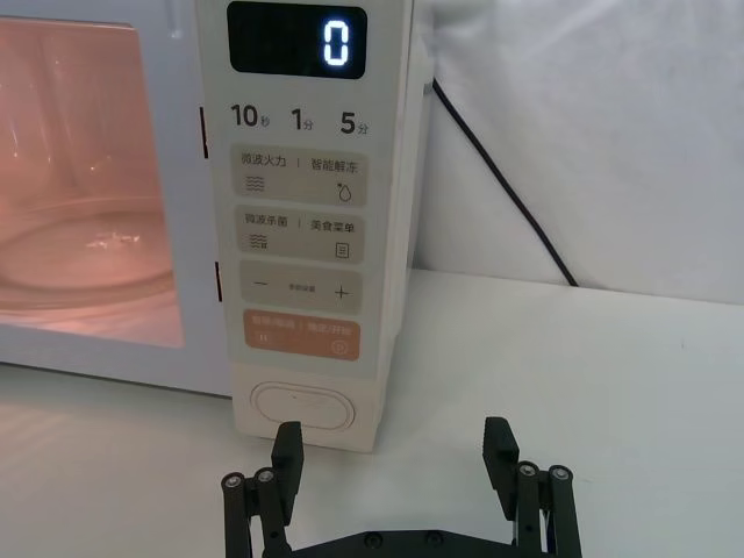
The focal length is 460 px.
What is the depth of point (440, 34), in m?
0.403
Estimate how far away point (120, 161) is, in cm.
51.0
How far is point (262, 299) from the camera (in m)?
0.216
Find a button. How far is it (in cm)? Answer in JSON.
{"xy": [323, 409], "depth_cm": 24.2}
